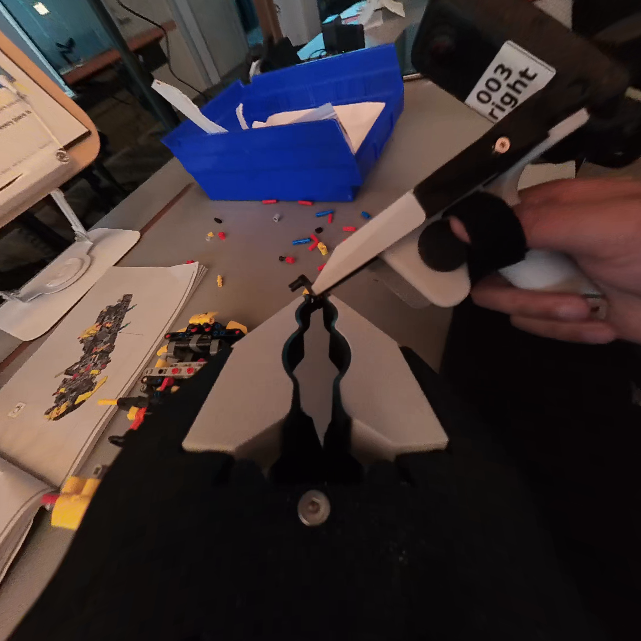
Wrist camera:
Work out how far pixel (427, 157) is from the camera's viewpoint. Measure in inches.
14.6 inches

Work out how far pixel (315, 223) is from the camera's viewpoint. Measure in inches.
13.9 inches

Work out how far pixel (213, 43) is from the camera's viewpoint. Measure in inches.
156.6 inches

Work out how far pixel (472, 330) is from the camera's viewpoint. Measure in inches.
7.8 inches

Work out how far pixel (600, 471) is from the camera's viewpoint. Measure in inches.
5.4 inches

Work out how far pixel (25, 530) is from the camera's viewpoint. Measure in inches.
8.2 inches

